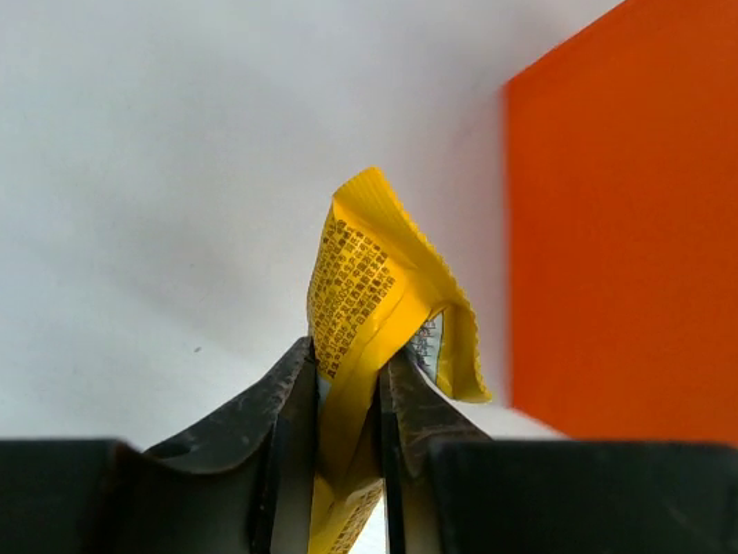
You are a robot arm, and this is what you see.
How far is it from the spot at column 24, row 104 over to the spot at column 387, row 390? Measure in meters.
0.270
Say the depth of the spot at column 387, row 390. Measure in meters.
0.104
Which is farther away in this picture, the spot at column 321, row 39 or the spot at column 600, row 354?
spot at column 321, row 39
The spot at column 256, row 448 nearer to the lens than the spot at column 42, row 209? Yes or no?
Yes.
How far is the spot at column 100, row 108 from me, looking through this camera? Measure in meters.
0.283
